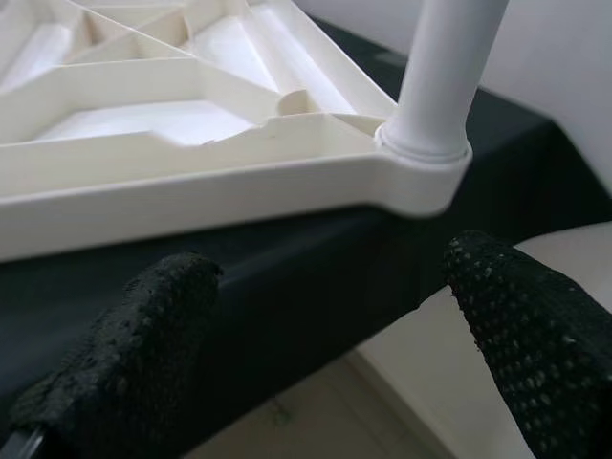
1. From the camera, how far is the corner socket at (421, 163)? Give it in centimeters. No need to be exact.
It's 17 cm away.
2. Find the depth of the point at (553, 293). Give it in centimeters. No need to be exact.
Maybe 7 cm.
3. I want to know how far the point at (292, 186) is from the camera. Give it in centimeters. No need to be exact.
18 cm.
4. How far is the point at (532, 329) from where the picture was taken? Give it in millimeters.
About 67 mm from the camera.
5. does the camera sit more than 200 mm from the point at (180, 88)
yes
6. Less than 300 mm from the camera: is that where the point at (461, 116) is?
yes
